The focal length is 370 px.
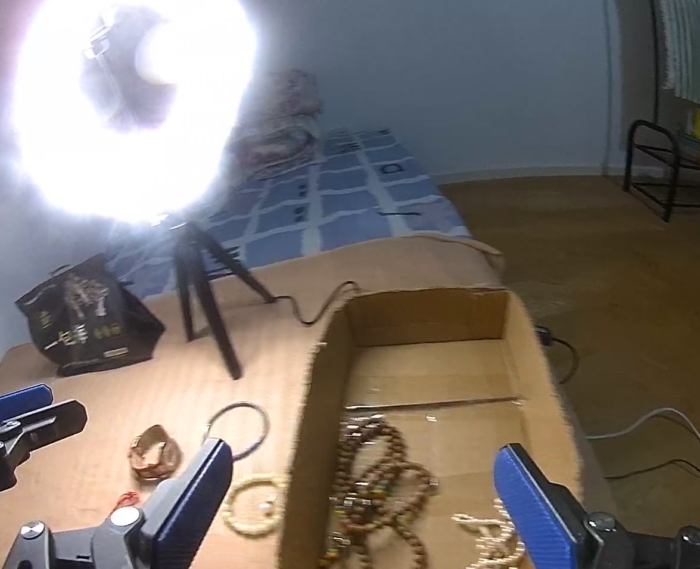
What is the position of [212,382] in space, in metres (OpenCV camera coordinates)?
(-0.159, 0.108, 0.391)

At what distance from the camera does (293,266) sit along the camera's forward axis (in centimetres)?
56.1

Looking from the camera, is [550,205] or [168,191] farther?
[550,205]

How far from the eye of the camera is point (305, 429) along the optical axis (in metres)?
0.244

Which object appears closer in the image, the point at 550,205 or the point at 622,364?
the point at 622,364

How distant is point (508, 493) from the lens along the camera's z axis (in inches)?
3.51

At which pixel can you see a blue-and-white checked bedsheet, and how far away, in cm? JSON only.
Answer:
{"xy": [350, 189], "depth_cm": 84.7}

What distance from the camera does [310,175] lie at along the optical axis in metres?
1.008

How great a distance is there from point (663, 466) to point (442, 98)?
152.7 cm

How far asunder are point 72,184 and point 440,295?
1.327 ft

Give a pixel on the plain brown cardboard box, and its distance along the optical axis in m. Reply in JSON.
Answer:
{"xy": [530, 340], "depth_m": 0.267}

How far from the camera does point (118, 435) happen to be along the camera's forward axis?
0.343 m

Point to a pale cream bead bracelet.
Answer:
(252, 504)

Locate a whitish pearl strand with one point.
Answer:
[488,553]

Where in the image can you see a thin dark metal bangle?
(238,429)

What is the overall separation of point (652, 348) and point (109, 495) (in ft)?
3.498

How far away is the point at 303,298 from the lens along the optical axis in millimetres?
484

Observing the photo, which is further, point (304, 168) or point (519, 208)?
point (519, 208)

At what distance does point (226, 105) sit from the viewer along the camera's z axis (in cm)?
27.5

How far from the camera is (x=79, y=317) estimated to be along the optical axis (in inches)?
17.11

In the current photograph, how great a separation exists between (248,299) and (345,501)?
1.136 ft

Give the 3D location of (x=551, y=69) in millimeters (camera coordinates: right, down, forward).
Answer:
(909, -1049, 1307)
